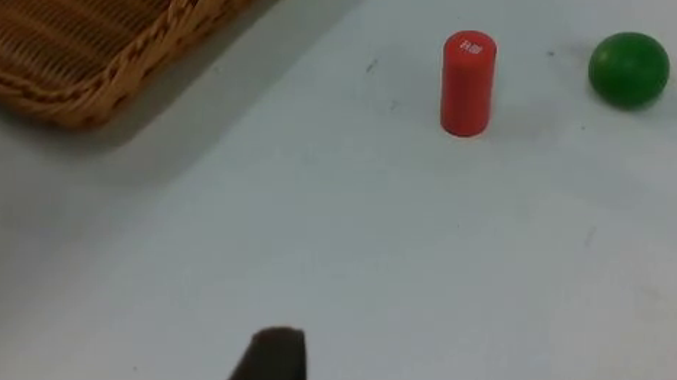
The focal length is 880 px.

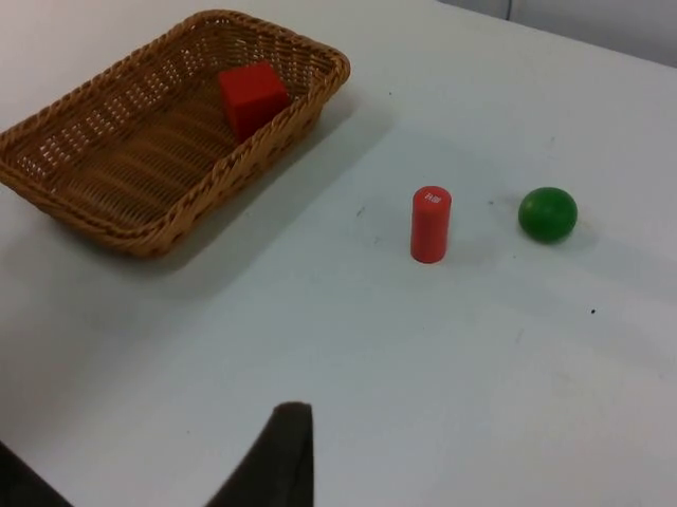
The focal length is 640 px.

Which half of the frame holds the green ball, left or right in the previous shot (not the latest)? Right.
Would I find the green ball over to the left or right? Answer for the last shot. Right.
